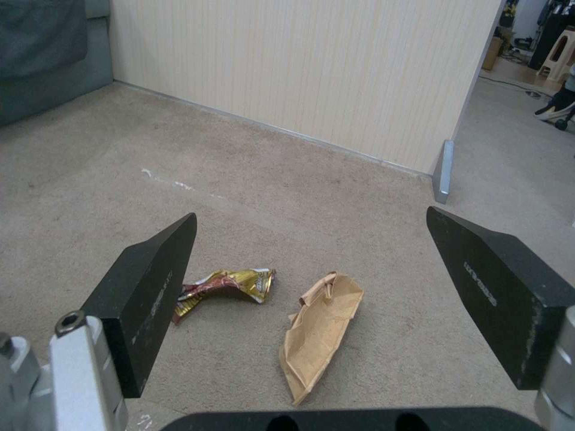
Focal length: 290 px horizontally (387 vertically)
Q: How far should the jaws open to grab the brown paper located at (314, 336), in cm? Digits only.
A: 8.1
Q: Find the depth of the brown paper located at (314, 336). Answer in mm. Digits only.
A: 473
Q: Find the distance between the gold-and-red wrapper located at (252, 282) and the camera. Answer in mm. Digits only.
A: 518
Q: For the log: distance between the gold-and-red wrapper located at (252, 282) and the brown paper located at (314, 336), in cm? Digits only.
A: 13.0
